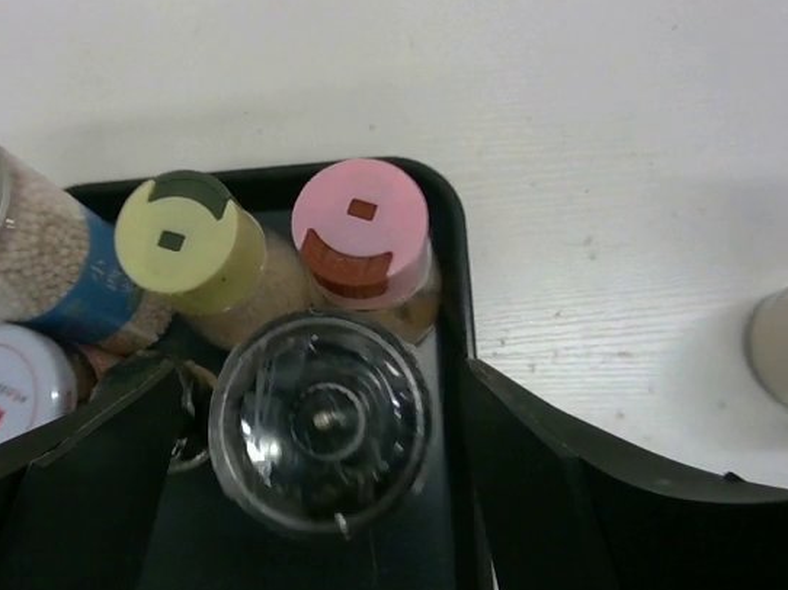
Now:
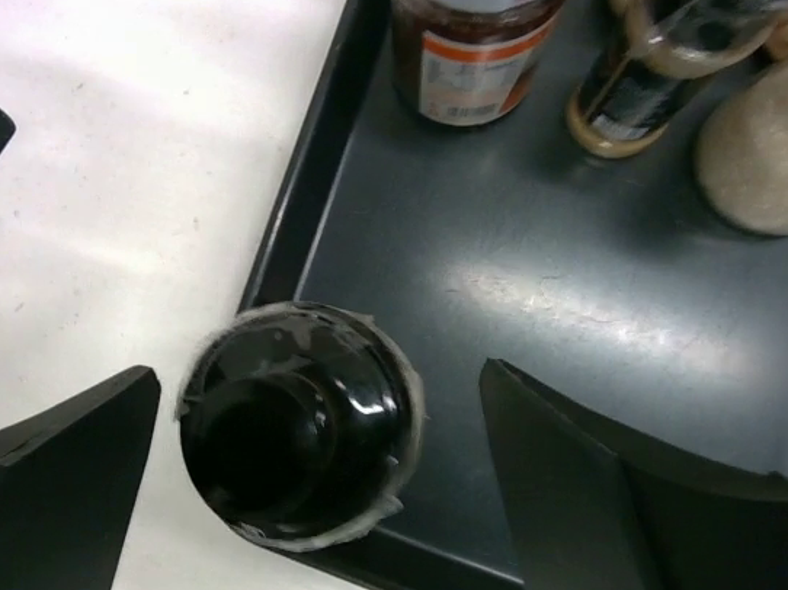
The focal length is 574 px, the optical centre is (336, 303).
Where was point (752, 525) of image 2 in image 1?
on the gripper
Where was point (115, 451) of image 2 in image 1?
on the gripper
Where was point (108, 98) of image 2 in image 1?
out of view
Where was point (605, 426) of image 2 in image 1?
on the gripper
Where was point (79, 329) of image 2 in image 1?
out of view
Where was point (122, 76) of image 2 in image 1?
out of view
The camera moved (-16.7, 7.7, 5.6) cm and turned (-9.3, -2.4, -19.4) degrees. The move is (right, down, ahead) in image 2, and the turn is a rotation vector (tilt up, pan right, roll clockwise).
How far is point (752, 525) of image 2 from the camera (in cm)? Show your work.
Match in image 1: it moves with the camera, so can't triangulate
Estimated depth: about 5.2 cm
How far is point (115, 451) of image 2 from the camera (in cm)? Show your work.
Match in image 1: it moves with the camera, so can't triangulate
Estimated depth: about 12.0 cm
